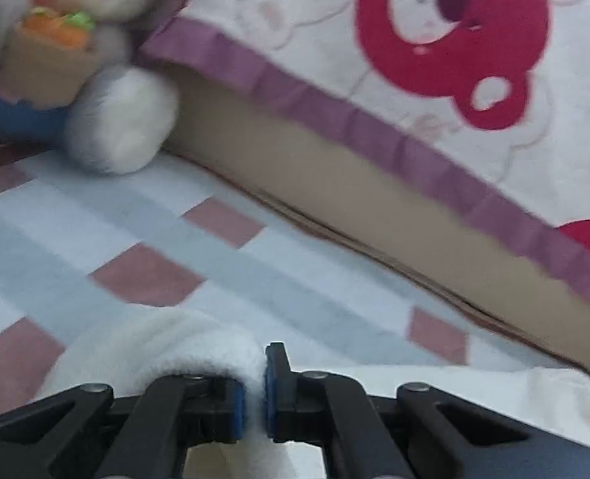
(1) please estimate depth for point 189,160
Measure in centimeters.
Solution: Approximately 56.1 centimeters.
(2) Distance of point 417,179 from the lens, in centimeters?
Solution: About 51.1 centimeters.
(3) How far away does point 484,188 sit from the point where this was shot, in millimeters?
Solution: 482 millimeters, roughly.
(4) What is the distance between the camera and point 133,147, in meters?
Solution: Close to 0.463 meters.
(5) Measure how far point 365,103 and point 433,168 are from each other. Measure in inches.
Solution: Approximately 4.1 inches.
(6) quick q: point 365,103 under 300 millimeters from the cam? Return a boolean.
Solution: false
